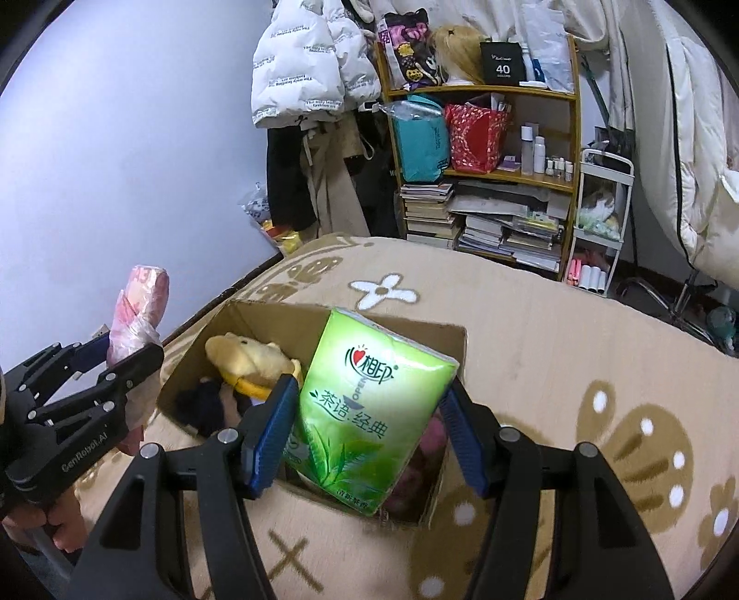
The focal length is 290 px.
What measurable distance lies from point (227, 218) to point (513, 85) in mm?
1249

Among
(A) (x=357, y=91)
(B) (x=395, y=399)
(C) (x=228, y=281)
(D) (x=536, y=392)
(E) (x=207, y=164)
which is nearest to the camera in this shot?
(B) (x=395, y=399)

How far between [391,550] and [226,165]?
53.14 inches

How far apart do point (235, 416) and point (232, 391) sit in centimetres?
2.7

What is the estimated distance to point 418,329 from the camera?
0.22 meters

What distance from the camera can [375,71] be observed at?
75.7cm

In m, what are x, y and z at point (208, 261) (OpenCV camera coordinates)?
(-0.720, -0.199, 1.128)

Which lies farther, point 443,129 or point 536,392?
point 443,129

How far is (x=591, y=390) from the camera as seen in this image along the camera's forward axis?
24.0 cm

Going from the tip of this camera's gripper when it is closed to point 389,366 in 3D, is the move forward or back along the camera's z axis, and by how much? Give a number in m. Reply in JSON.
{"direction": "back", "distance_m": 0.030}

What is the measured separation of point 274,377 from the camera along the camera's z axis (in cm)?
26.3

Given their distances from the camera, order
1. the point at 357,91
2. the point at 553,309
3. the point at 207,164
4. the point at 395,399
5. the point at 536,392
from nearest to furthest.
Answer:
the point at 395,399 < the point at 536,392 < the point at 553,309 < the point at 357,91 < the point at 207,164

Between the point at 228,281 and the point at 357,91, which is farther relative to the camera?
the point at 228,281

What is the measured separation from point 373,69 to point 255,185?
2.428ft

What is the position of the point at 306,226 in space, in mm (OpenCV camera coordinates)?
(-261, -336, 1162)

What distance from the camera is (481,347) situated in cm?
32.5

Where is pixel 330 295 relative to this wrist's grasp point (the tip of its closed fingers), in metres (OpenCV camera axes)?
(-0.061, -0.053, 0.318)

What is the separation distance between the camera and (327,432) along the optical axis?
0.10m

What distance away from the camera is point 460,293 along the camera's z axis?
0.41m

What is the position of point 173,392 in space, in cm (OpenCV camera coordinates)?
(-18.7, 8.3, 21.9)

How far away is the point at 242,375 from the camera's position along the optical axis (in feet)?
0.79

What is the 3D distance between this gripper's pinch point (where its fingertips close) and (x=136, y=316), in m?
0.16

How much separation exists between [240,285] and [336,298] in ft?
3.44

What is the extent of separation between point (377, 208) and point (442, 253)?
31.25 inches

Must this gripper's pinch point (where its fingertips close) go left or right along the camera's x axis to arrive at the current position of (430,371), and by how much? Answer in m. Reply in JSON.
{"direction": "right", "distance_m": 0.020}

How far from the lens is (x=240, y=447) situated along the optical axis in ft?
0.23

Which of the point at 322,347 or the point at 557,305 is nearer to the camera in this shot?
the point at 322,347
